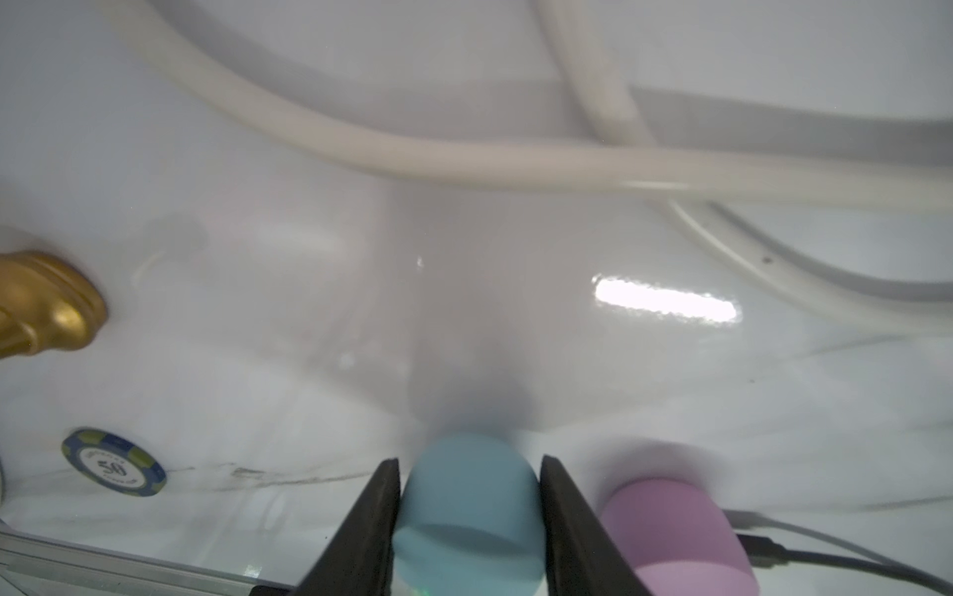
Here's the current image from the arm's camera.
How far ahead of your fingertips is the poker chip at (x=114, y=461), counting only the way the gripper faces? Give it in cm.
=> Looks like 3.4 cm.
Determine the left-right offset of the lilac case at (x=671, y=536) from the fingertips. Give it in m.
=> Roughly 0.055 m right.
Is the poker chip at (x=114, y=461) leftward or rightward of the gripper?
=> Easy: left.
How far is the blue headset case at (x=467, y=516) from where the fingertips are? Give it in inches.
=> I estimate 0.8 in.
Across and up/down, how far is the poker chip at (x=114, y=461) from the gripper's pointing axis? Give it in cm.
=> The gripper should go 15.2 cm left and 3.7 cm down.
